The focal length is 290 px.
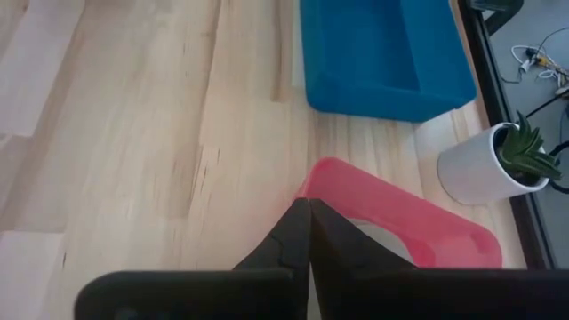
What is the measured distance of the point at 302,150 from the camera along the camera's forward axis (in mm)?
313

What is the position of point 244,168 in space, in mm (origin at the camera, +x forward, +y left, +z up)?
(289, 39, -7)

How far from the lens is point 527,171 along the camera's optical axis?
0.28m

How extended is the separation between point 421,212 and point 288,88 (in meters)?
0.19

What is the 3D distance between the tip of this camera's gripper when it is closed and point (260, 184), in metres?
0.18

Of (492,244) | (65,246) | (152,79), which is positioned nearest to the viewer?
(65,246)

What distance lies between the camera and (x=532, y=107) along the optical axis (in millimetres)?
1795

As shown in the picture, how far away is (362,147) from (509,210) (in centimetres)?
21.4

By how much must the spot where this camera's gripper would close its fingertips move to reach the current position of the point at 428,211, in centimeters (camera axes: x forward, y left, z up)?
(15.2, -12.1, -2.7)

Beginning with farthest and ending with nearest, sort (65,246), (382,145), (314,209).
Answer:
1. (382,145)
2. (65,246)
3. (314,209)

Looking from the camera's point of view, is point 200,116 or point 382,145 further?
point 382,145

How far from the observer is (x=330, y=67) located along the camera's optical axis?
365mm

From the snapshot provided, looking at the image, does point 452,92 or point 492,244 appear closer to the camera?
point 492,244

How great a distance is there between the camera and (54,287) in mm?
215

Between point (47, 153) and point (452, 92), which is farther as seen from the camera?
point (452, 92)

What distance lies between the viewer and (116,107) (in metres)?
0.28

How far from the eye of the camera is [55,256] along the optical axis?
222mm

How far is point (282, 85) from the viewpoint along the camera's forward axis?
0.34m

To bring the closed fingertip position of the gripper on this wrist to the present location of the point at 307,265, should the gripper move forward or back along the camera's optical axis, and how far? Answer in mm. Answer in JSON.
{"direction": "back", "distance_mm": 47}

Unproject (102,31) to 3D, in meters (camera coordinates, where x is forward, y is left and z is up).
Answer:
(0.300, 0.190, 0.137)

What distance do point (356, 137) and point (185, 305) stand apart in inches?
12.67

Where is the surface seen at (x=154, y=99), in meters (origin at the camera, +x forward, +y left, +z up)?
(0.289, 0.130, 0.063)

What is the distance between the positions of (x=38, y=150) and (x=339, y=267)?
0.942 feet

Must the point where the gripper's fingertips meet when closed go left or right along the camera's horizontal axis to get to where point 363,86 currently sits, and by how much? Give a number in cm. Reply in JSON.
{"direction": "right", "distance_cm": 6.8}

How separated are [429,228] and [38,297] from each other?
338 mm

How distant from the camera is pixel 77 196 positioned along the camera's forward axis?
0.790 feet

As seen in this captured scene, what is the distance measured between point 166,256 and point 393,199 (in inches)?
8.05
